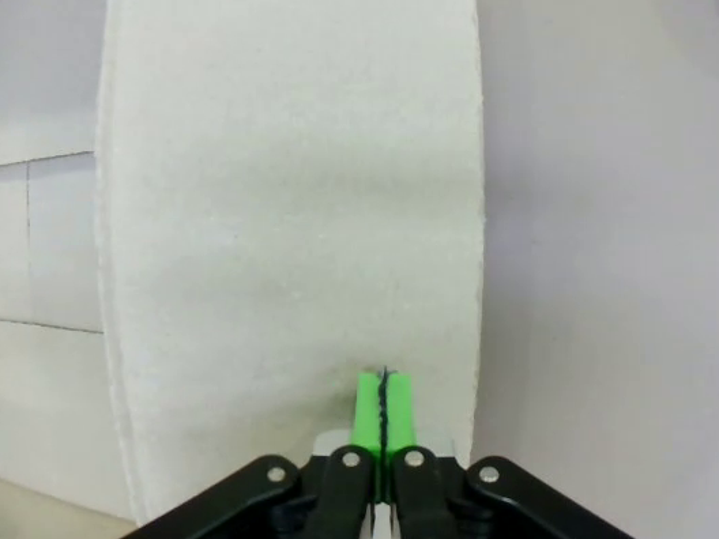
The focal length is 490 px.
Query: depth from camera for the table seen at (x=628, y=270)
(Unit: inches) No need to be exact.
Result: 8 in.
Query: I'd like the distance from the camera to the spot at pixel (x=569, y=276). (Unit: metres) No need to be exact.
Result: 0.21 m.
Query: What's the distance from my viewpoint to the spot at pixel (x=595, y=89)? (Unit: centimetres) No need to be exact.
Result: 20 cm.
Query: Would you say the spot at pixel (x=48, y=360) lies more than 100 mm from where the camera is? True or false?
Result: True.
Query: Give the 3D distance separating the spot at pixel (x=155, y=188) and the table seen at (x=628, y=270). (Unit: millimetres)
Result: 207 mm.
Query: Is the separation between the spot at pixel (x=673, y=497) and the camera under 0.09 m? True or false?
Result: False.
